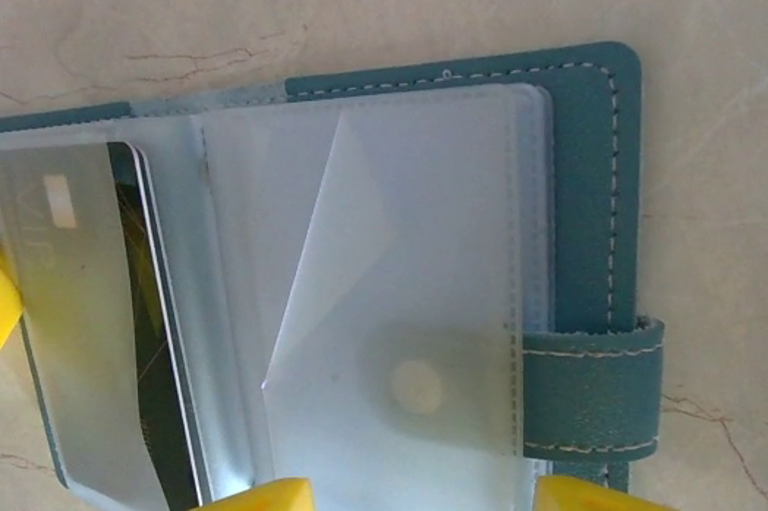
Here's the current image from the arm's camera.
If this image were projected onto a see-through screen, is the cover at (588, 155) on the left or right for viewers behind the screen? left
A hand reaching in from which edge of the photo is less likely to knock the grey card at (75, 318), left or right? right
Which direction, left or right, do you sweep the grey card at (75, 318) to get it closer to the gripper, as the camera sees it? right
